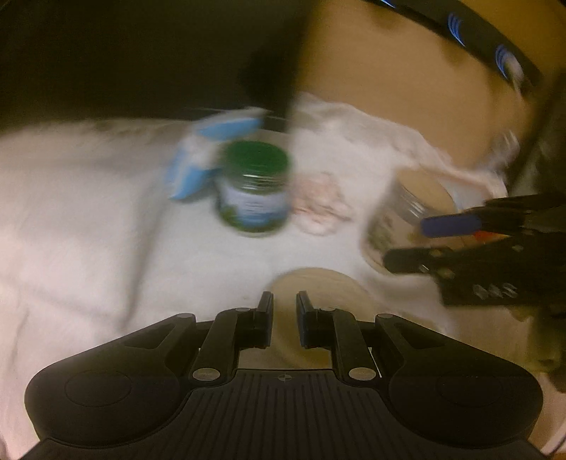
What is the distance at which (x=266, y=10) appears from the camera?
199mm

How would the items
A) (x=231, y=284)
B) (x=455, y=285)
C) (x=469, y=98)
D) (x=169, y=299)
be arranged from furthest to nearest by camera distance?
(x=469, y=98) → (x=231, y=284) → (x=169, y=299) → (x=455, y=285)

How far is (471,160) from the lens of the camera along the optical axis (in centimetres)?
47.2

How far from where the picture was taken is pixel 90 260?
0.580 ft

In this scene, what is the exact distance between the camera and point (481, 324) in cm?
25.0

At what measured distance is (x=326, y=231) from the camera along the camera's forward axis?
1.002 ft

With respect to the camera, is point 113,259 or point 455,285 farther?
point 113,259

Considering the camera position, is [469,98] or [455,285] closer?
[455,285]

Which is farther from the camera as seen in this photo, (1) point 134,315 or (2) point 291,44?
(2) point 291,44

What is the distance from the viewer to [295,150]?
0.360 m

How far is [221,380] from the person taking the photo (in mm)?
56

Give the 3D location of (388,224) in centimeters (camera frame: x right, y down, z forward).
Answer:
(10.3, -0.9, 25.1)

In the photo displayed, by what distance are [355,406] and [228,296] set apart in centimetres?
18.8

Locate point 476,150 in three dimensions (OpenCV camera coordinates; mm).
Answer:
(421, -184, 454)

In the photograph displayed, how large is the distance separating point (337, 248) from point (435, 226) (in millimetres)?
121

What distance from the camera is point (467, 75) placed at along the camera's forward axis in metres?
0.346

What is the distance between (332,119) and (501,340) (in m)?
0.390

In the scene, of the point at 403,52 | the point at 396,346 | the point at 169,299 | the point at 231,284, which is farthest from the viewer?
the point at 403,52

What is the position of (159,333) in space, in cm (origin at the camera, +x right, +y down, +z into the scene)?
(-4.1, 3.3, 7.5)

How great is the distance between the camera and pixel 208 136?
0.223 meters

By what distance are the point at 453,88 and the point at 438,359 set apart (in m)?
0.514

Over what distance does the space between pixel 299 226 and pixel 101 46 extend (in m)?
0.329

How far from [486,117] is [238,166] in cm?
52.7
